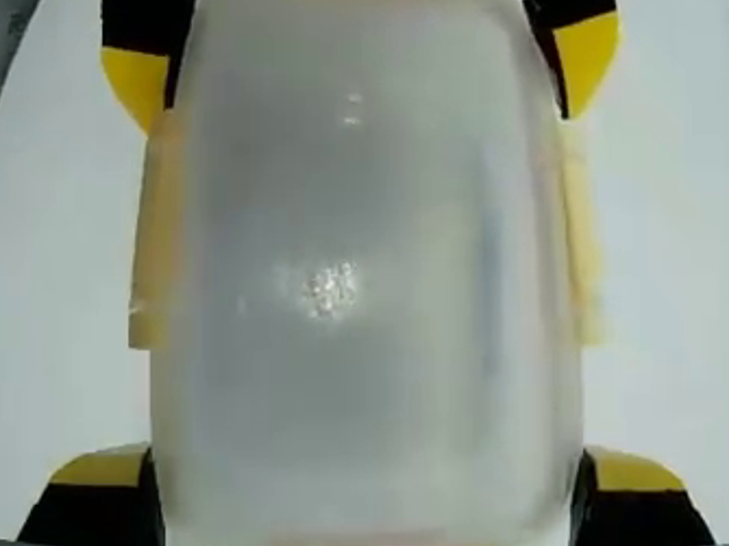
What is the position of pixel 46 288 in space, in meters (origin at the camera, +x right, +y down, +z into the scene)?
(-0.136, 0.008, 0.165)

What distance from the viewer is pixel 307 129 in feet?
0.398

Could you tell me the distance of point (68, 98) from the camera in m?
0.179

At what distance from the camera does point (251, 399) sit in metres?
0.110

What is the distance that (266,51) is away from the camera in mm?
124

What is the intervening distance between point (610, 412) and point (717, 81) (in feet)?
0.750

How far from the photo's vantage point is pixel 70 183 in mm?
173

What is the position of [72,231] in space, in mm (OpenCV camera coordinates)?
(-125, -17, 170)

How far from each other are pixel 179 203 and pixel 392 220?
5.8 centimetres

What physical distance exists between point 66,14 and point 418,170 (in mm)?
224

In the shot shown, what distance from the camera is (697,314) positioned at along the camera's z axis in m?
0.190

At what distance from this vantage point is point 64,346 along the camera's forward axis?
16.2 centimetres

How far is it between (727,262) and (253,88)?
249 mm

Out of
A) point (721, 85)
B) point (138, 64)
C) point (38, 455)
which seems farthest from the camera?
point (721, 85)

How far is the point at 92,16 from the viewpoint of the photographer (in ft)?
0.617

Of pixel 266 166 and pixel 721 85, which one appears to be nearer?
pixel 266 166

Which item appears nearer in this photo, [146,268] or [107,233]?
[146,268]

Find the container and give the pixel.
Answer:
(351,266)
